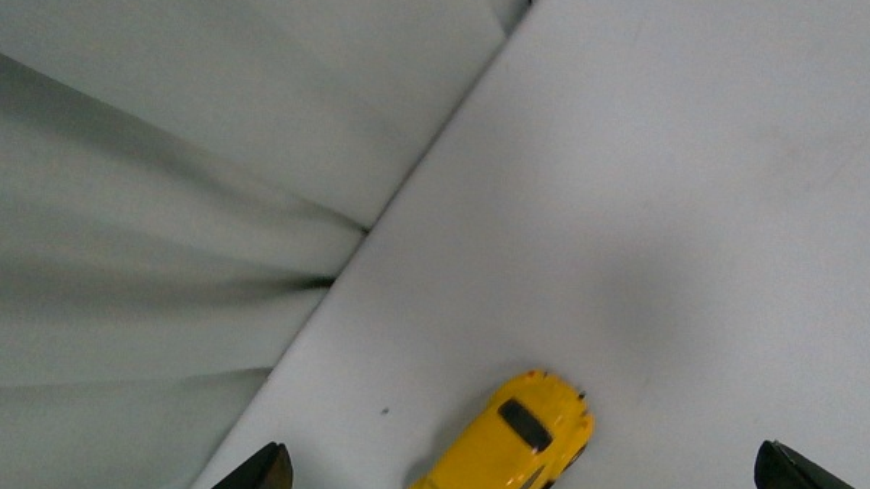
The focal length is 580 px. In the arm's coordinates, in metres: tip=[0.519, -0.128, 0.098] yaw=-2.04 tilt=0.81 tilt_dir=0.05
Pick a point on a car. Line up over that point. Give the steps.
Car: pixel (536, 426)
Where the gripper would land: (658, 431)
Error right in the picture ≈ -0.044 m
Error up in the picture ≈ 0.002 m
Picture right, in the arm's axes = (cos(yaw), sin(yaw)) = (cos(-2.04), sin(-2.04)) = (-0.452, -0.892)
Picture up, in the arm's axes = (-sin(yaw), cos(yaw)) = (0.892, -0.452)
Move = error right * picture right + error up * picture up = -0.044 * (-0.452, -0.892) + 0.002 * (0.892, -0.452) = (0.022, 0.038) m
Target = tip + move = (0.519, -0.128) + (0.022, 0.038) = (0.541, -0.090) m
Length of the move = sqrt(0.022^2 + 0.038^2) = 0.044 m
Already lined up (within 0.02 m)? 0.044 >= 0.02, so no
